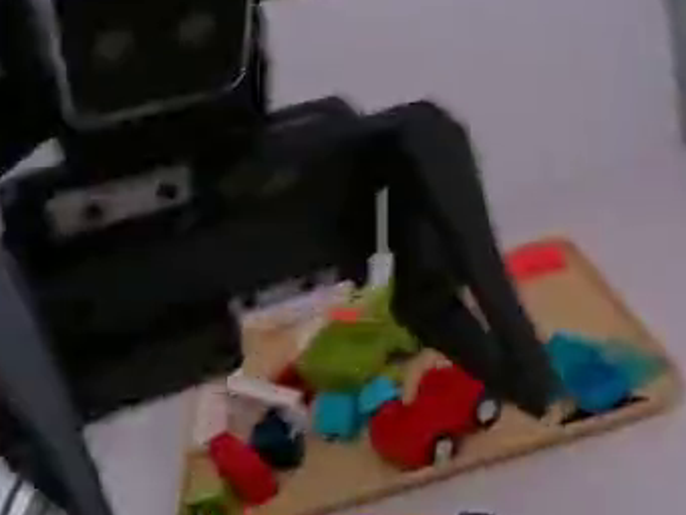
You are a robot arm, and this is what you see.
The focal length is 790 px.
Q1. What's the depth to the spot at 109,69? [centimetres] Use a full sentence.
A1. The distance between the camera and the spot at 109,69 comes out to 15.9 cm.

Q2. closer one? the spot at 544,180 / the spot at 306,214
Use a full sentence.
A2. Of the spot at 544,180 and the spot at 306,214, the one in front from the camera's view is the spot at 306,214.

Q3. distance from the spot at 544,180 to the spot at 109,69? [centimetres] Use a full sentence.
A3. The direct distance between the spot at 544,180 and the spot at 109,69 works out to 78.3 cm.

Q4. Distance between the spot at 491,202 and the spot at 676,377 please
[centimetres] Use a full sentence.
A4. The actual distance between the spot at 491,202 and the spot at 676,377 is close to 37.9 cm.

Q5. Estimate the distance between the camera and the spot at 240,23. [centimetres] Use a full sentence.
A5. The distance between the camera and the spot at 240,23 comes out to 16.6 cm.

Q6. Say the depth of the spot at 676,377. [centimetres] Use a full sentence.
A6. The distance between the camera and the spot at 676,377 comes out to 55.5 cm.

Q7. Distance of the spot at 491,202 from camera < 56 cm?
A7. no

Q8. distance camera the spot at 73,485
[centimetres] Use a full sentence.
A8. The distance from the camera to the spot at 73,485 is 14.3 cm.

